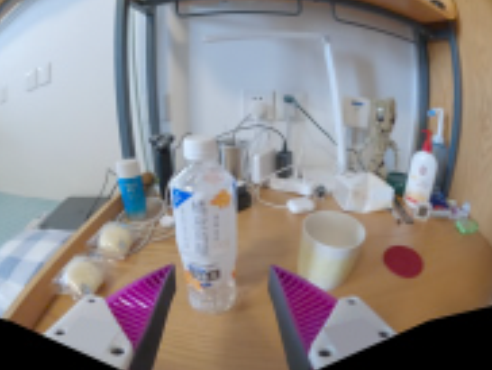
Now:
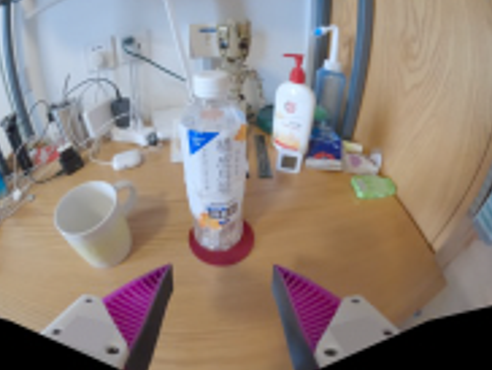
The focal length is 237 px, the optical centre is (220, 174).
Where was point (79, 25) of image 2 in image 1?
[241, 73]
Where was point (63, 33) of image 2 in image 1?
[222, 76]
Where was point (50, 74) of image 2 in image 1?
[201, 112]
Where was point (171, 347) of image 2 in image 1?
hidden
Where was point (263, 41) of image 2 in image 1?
hidden
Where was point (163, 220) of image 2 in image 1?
hidden
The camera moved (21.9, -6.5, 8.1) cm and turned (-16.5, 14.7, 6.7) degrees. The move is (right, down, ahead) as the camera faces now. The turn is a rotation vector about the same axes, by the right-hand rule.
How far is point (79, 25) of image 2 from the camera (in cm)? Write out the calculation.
Same point in image 1: (241, 73)
Lens distortion: too large to triangulate
Estimated depth ≈ 41.3 cm
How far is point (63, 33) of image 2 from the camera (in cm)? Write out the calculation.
Same point in image 1: (222, 76)
Lens distortion: too large to triangulate
Estimated depth ≈ 41.3 cm
